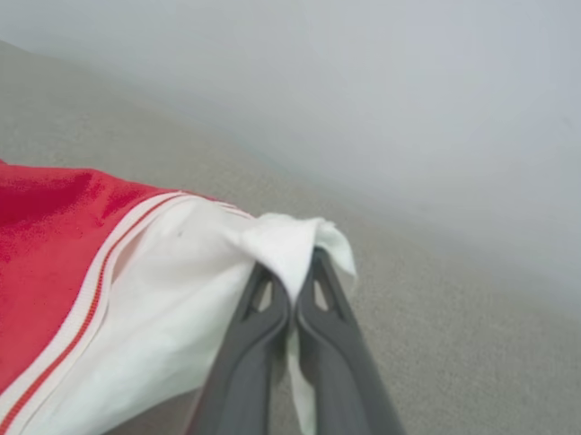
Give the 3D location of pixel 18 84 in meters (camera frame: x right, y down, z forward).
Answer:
(-0.320, -0.156, 0.512)

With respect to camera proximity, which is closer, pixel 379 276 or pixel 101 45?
pixel 379 276

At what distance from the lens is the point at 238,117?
67.1 centimetres

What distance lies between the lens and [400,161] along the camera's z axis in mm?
586

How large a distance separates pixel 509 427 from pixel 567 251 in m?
0.329

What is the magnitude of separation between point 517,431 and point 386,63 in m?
0.401

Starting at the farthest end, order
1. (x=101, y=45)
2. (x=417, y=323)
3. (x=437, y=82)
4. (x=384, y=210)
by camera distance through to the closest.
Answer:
(x=101, y=45) → (x=384, y=210) → (x=437, y=82) → (x=417, y=323)

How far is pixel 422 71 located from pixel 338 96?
113mm

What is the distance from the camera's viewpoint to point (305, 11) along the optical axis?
0.530 m

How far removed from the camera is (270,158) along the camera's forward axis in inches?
26.98

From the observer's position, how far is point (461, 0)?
448mm

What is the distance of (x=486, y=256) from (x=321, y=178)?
0.258 m

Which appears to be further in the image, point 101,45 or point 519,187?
point 101,45

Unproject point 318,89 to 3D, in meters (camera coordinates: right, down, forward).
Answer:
(0.037, -0.169, 0.581)

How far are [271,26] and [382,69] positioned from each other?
153 millimetres

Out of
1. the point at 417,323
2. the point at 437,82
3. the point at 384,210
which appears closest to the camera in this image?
the point at 417,323

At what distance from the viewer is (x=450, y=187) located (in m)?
0.571

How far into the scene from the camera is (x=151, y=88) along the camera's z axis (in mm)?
722

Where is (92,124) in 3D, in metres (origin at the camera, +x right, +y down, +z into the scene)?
(-0.214, -0.101, 0.474)

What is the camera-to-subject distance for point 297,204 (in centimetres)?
43.1

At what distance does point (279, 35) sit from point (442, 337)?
41.6 cm

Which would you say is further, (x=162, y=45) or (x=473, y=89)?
(x=162, y=45)

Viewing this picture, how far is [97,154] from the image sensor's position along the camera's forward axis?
43.2 centimetres
